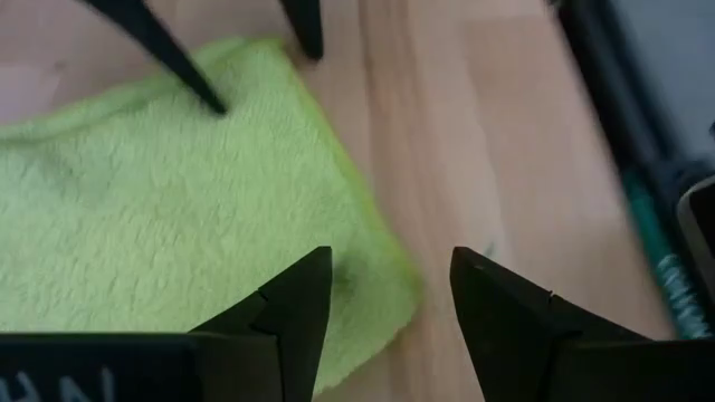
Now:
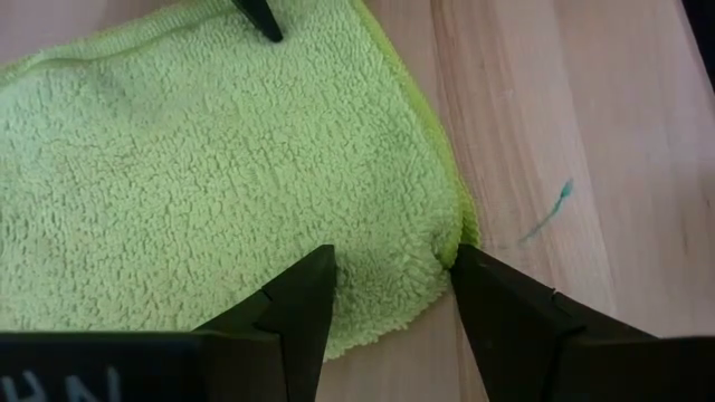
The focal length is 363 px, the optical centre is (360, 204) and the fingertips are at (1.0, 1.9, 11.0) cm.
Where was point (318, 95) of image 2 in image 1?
[259, 168]
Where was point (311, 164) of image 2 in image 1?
[253, 234]
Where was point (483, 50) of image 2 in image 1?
[412, 126]
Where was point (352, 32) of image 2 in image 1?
[290, 109]
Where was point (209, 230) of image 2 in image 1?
[156, 304]
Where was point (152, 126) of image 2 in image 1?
[99, 204]
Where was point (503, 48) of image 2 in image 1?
[429, 123]
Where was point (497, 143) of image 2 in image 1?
[426, 208]
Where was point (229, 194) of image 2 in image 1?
[175, 267]
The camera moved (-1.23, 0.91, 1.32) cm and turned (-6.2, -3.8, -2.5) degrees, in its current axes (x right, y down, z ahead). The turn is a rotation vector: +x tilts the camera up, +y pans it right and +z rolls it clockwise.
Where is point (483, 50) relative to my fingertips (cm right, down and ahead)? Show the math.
Match in image 1: (412, 126)
Lens distortion: small
Corrected for the turn = (412, 126) rotated by (6.2, 3.8, 2.5) degrees = (443, 86)
Disparity in x = 443 - 483 = -40 px
Pixels from centre = 443 - 360 = 83 px
Depth = (focal length · move right - pixels from centre · move ahead) / disparity = (363 · (-1.23) - 83 · 1.32) / (-40) = (-446.49 - 109.56) / (-40) = -556.05 / (-40) = 13.9 cm
Right of the camera = (x - centre x) · depth / focal length = (483 - 360) · 13.9 / 363 = 4.7 cm
Down from the camera = (y - centre y) · depth / focal length = (50 - 204) · 13.9 / 363 = -5.9 cm
From the fingertips = (right, down, depth) - fingertips = (4.7, -5.9, 13.9) - (1.0, 1.9, 11.0) = (3.7, -7.8, 2.9) cm
Would the fingertips close on that exact spot? no
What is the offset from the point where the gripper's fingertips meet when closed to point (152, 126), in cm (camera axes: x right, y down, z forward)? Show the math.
Match in image 1: (99, 204)
Lens distortion: small
Corrected for the turn = (99, 204) rotated by (6.2, 3.8, 2.5) degrees = (133, 155)
Disparity in y = 155 - 126 = 29 px
Pixels from centre = 155 - 204 = -49 px
Depth = (focal length · move down - pixels from centre · move ahead) / disparity = (363 · 0.91 - (-49) · 1.32) / 29 = (330.33 - (-64.68)) / 29 = 395.01 / 29 = 13.6 cm
Right of the camera = (x - centre x) · depth / focal length = (152 - 360) · 13.6 / 363 = -7.8 cm
Down from the camera = (y - centre y) · depth / focal length = (126 - 204) · 13.6 / 363 = -2.9 cm
From the fingertips = (right, down, depth) - fingertips = (-7.8, -2.9, 13.6) - (1.0, 1.9, 11.0) = (-8.8, -4.8, 2.6) cm
Would the fingertips close on that exact spot? no
